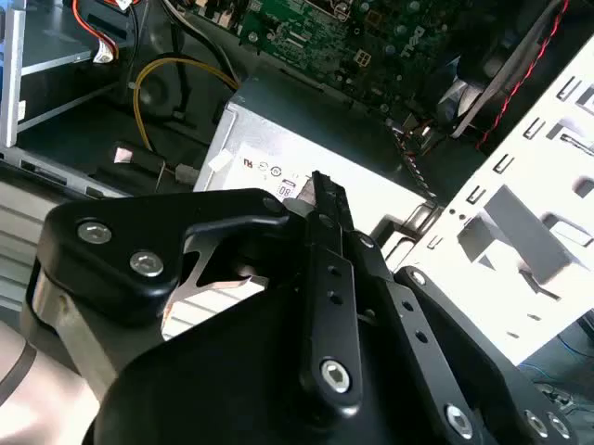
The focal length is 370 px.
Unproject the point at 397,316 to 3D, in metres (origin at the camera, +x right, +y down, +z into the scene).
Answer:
(0.025, 0.024, 0.089)

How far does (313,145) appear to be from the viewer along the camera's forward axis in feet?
0.69

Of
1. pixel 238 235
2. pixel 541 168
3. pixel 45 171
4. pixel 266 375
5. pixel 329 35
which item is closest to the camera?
pixel 266 375

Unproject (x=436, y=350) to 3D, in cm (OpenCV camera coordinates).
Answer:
(3.2, 3.0, 8.3)

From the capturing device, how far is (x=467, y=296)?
474 millimetres

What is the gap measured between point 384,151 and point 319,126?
5.7 cm

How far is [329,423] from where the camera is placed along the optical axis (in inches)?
2.40

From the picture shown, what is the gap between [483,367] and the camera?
3.64 inches

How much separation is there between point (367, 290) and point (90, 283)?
70 millimetres

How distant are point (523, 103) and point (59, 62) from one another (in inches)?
10.89

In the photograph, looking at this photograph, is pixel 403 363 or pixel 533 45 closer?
pixel 403 363

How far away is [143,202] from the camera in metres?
0.09

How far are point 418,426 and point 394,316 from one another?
2.6cm

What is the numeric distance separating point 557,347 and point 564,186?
1716mm

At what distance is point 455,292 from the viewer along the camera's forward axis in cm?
47.2

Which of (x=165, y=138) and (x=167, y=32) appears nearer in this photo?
(x=167, y=32)

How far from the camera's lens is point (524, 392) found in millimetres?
86

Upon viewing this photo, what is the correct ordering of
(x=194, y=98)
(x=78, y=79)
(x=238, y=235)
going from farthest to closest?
(x=194, y=98) → (x=78, y=79) → (x=238, y=235)

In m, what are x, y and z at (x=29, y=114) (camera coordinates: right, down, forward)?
(-0.166, -0.065, 0.225)

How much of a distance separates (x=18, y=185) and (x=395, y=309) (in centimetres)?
23.1

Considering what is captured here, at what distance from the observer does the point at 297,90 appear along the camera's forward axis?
306mm

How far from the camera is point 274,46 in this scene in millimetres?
314

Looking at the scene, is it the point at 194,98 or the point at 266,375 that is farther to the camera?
the point at 194,98
